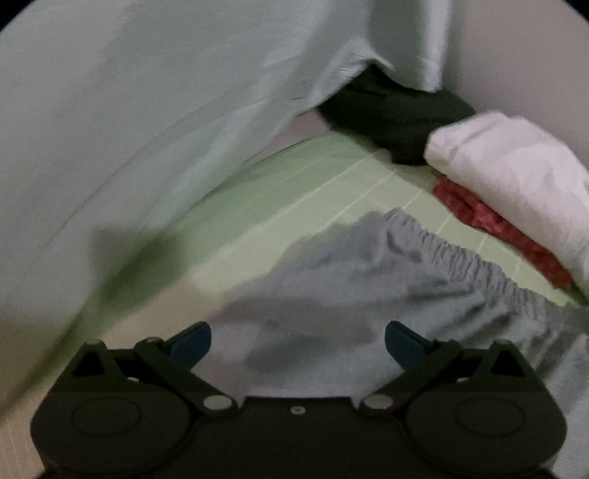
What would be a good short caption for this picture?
Gripper facing a gathered grey cloth

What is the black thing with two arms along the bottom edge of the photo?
A robot gripper

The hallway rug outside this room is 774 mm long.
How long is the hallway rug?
774 mm

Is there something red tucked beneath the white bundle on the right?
Yes, a red piece of fabric is under the white bundle.

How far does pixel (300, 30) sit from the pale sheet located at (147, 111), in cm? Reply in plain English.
A string stretched from the pale sheet located at (147, 111) to pixel (300, 30) would measure 17.4 cm.

